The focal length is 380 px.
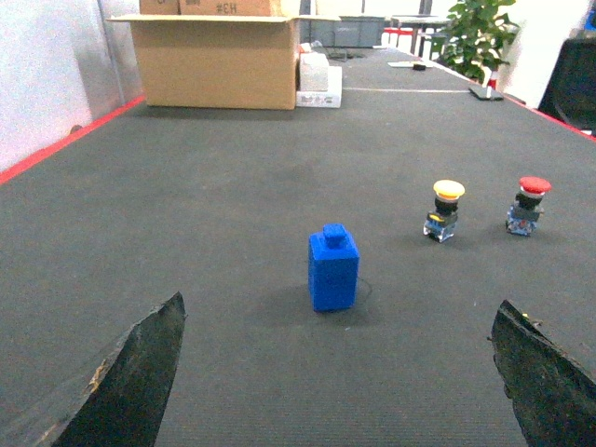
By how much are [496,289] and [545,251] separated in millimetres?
126

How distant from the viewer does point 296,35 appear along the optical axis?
1158 millimetres

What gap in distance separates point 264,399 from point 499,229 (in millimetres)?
424

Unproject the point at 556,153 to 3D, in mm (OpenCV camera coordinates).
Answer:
(576, -187, 872)

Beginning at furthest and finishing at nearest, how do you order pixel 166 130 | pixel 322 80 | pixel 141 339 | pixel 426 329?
pixel 322 80 > pixel 166 130 > pixel 426 329 > pixel 141 339

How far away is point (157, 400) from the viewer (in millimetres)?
86

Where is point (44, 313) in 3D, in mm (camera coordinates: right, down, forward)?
(-283, 86, 400)

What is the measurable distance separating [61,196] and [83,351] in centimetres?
39.3

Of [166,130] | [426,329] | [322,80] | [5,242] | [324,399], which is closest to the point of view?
[324,399]

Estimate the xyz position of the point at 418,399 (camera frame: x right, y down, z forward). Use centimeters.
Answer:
(9.4, 14.2, 32.0)

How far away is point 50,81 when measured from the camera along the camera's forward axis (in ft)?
2.878

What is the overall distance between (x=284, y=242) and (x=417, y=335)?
0.220 metres

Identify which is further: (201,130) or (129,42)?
(129,42)

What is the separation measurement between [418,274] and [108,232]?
1.420 ft

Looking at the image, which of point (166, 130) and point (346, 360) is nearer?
point (346, 360)

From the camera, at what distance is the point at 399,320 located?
396 millimetres

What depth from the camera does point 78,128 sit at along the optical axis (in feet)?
3.203

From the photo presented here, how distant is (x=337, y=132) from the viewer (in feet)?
3.155

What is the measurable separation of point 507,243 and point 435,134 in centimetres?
52.9

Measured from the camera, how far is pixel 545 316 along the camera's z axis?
0.406m

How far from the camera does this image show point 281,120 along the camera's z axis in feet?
3.418

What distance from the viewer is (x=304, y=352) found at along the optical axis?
1.181ft

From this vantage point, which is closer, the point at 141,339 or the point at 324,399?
the point at 141,339
